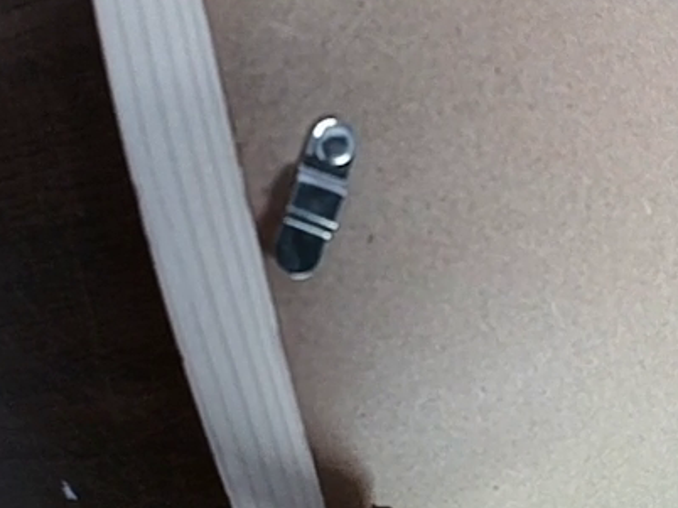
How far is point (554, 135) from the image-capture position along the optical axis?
98 millimetres

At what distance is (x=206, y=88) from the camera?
78 mm

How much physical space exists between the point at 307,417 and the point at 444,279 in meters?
0.034

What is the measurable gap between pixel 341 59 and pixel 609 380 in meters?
0.087

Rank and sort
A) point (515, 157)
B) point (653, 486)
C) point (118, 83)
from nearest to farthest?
point (118, 83)
point (515, 157)
point (653, 486)

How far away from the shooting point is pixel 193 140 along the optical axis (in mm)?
79

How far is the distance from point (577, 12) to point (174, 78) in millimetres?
74

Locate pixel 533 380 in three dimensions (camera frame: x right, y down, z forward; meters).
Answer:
(0.039, 0.025, 0.107)

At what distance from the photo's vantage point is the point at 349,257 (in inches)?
3.70

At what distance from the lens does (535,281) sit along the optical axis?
0.102m

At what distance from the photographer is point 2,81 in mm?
79

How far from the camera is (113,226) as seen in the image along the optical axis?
0.289 ft

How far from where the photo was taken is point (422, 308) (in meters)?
0.098

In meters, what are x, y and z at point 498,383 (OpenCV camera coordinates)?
(0.031, 0.025, 0.105)

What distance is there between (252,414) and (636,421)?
9.3 centimetres

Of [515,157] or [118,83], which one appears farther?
[515,157]

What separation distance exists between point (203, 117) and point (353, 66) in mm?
27

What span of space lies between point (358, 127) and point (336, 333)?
3.5 centimetres

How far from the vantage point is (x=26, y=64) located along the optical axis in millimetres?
79

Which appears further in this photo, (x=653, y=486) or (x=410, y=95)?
(x=653, y=486)

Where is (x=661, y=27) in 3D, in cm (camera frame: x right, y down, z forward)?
(6.8, -4.6, 9.9)

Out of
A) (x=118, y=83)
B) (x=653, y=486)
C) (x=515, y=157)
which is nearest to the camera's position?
(x=118, y=83)
